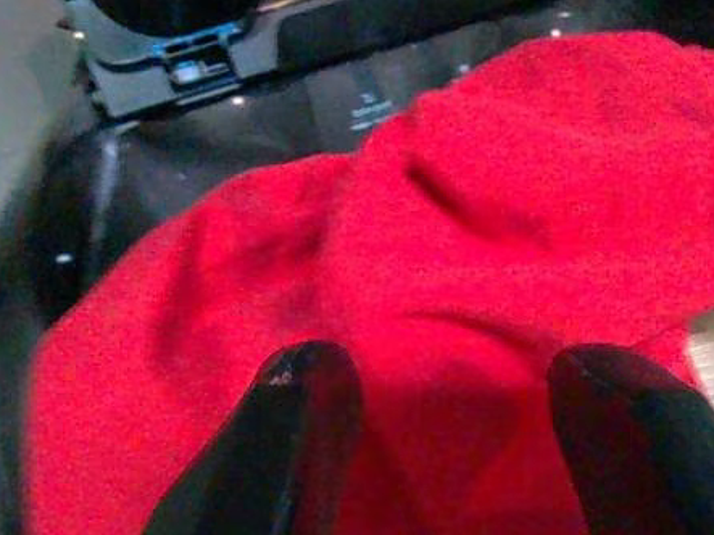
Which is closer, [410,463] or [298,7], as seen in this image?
[410,463]

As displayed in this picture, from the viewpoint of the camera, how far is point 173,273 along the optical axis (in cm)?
15.5

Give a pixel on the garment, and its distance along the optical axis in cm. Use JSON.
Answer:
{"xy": [527, 239], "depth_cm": 13.4}

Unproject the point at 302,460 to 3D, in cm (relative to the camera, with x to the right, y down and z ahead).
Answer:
(-0.6, 2.1, 7.0)

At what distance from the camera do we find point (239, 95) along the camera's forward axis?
0.428 meters

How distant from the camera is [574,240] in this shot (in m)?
0.133

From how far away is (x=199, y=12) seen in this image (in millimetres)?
409

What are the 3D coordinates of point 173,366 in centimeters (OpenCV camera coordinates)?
(-3.9, 2.1, 14.3)

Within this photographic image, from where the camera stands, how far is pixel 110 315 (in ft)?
0.484

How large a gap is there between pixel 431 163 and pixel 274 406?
0.079 m

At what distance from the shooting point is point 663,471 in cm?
6.5

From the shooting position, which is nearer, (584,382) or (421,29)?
(584,382)

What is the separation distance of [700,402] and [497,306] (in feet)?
0.157

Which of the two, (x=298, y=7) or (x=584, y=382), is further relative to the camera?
(x=298, y=7)

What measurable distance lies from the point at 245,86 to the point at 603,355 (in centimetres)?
37.8

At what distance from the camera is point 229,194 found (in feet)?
0.548

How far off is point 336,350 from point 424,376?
24 millimetres

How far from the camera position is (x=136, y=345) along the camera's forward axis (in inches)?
5.64
